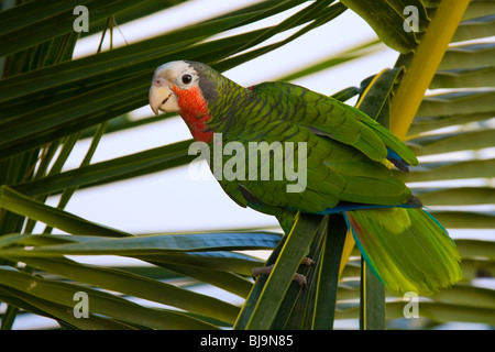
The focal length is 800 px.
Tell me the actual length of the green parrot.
About 29.0 cm.
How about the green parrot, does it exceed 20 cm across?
Nope.
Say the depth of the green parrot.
About 63.8 cm.
